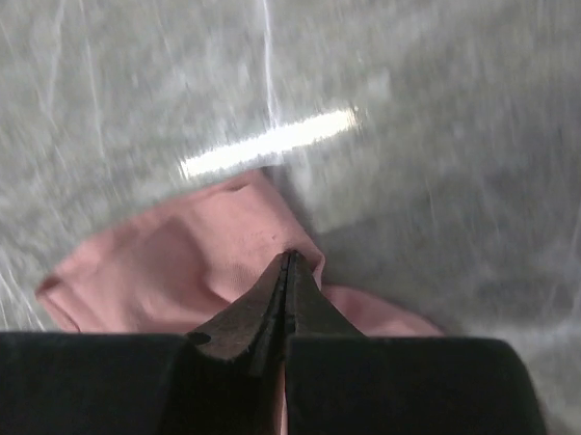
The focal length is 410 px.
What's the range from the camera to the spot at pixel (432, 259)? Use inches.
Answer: 5.2 inches
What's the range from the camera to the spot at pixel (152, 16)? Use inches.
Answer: 5.6 inches
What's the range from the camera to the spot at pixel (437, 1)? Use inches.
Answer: 4.3 inches
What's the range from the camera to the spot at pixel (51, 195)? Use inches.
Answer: 7.4 inches
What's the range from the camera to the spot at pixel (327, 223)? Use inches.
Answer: 5.6 inches
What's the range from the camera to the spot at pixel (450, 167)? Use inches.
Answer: 4.8 inches
